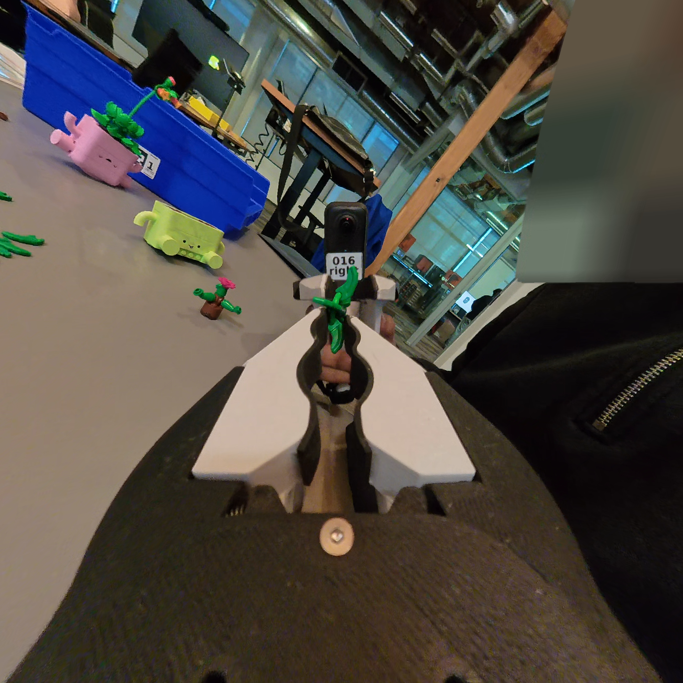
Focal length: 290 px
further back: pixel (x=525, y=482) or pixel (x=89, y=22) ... Pixel (x=89, y=22).
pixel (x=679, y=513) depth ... 13.0 centimetres.
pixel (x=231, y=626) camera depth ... 4.1 centimetres.
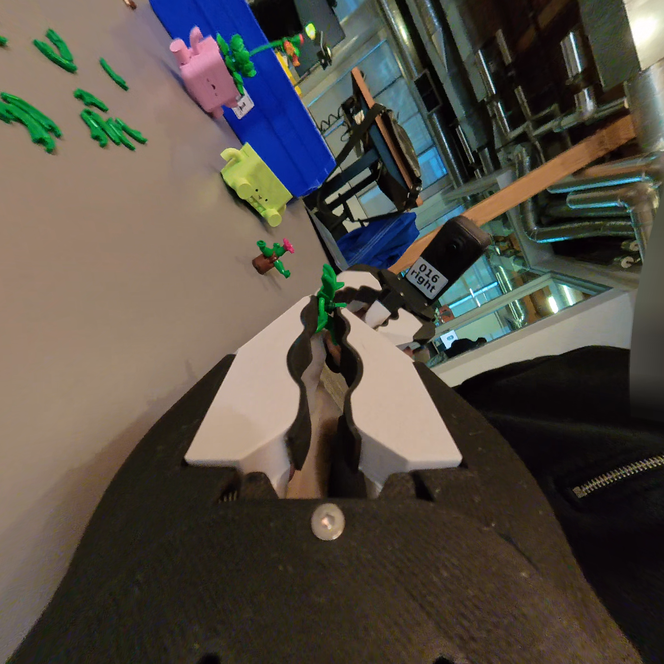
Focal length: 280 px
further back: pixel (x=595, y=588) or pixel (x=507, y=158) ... Pixel (x=507, y=158).
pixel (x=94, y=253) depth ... 12.1 centimetres.
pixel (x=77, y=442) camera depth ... 8.6 centimetres.
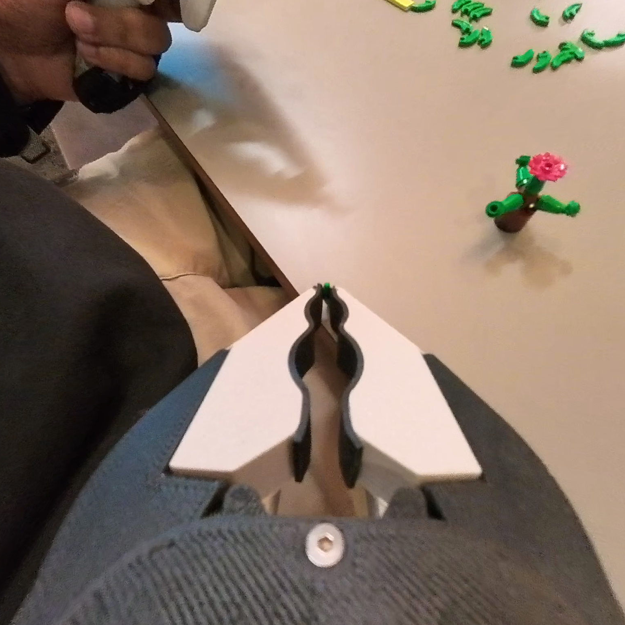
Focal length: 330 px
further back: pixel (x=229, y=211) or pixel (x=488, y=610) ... Pixel (x=229, y=211).
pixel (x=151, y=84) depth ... 24.6 centimetres.
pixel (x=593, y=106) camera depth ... 19.4 centimetres.
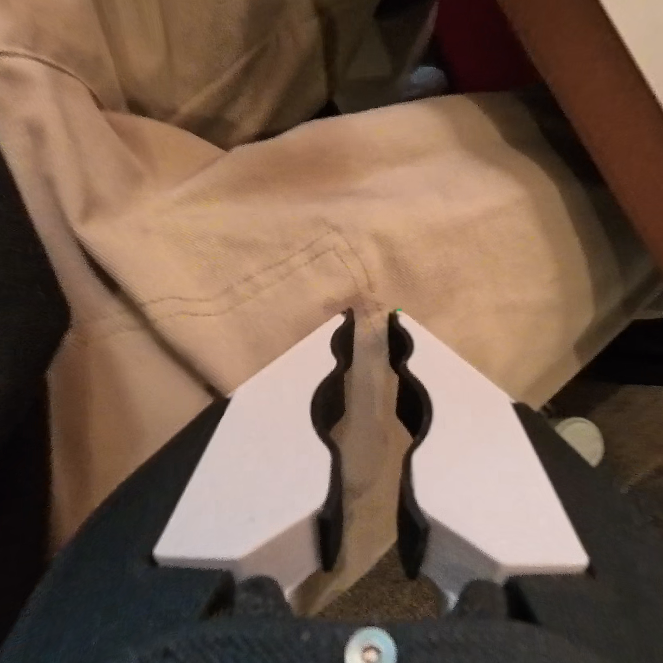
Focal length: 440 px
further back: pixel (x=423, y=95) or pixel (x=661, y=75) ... Pixel (x=423, y=95).
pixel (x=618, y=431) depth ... 79.8 centimetres.
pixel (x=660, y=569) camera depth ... 5.6 centimetres.
